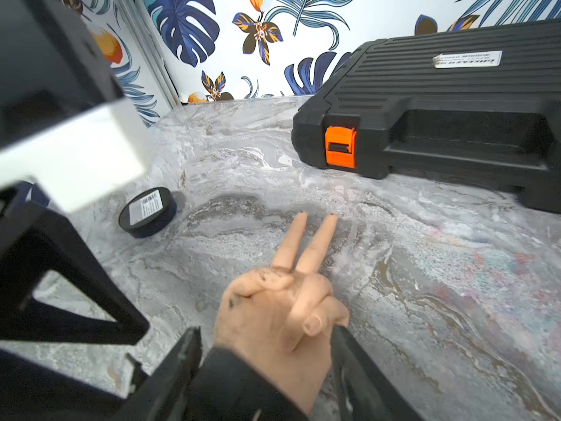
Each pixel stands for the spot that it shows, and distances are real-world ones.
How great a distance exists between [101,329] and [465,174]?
0.307 meters

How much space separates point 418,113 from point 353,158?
7.7cm

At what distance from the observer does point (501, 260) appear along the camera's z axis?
21.4 centimetres

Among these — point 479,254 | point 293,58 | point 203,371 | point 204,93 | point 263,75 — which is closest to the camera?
point 203,371

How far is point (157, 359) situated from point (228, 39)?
0.623 metres

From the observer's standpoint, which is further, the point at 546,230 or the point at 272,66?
the point at 272,66

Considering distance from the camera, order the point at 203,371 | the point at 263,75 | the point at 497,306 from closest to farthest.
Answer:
1. the point at 203,371
2. the point at 497,306
3. the point at 263,75

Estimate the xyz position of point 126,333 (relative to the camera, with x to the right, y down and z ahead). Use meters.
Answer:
(-0.084, 0.062, 0.124)

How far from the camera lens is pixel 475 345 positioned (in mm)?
178

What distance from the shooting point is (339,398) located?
3.48 inches

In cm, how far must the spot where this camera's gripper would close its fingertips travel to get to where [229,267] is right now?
17.5

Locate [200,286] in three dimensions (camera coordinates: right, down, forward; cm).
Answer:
(-8.9, 7.7, 25.3)

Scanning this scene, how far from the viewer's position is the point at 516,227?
0.759 ft

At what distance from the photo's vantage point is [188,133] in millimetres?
541

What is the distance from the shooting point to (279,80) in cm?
58.5

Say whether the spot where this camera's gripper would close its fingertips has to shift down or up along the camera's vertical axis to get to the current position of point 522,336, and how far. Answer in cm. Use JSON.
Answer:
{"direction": "down", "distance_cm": 3.3}

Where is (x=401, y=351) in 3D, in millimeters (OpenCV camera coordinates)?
(90, 97, 182)

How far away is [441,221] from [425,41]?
267mm

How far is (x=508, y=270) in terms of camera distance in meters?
0.208

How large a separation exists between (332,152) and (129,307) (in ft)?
0.845

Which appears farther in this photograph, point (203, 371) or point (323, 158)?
point (323, 158)

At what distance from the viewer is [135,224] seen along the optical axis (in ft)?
1.042

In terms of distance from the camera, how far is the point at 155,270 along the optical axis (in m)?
0.280

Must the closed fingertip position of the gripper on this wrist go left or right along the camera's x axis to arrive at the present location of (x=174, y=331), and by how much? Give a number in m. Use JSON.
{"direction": "left", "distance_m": 0.098}

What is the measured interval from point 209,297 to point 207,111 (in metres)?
0.507

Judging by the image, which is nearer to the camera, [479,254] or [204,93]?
[479,254]

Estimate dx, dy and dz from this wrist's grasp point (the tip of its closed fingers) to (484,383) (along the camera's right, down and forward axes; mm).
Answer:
(137, 56, 67)
